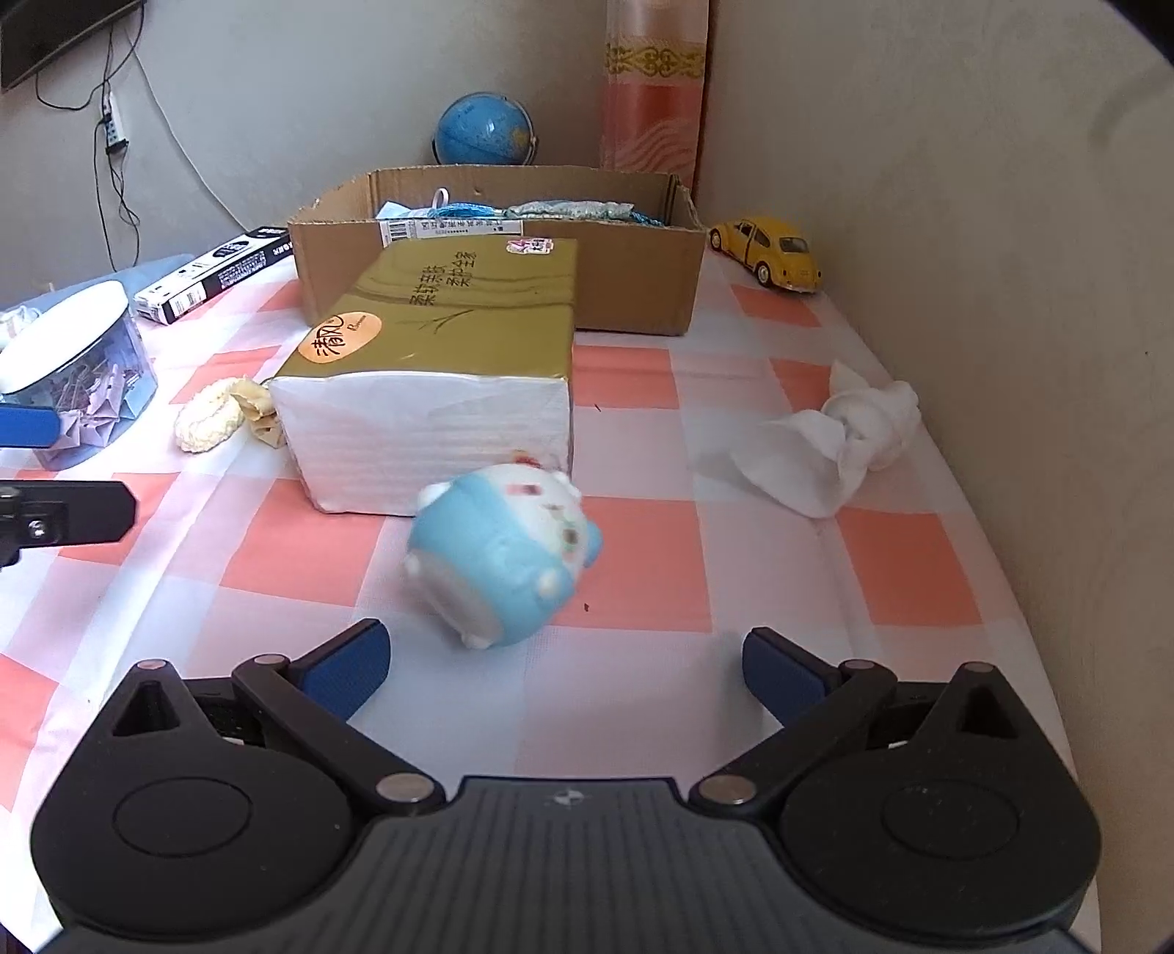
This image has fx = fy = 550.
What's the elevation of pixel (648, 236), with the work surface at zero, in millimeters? 59 millimeters
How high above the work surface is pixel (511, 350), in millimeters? 58 millimeters
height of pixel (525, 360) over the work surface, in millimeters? 58 millimeters
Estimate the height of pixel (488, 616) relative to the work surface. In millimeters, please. 25 millimeters
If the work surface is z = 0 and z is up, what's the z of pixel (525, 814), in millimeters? 77 millimeters
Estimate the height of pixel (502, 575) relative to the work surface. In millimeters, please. 36 millimeters
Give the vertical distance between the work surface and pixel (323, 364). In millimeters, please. 58 millimeters
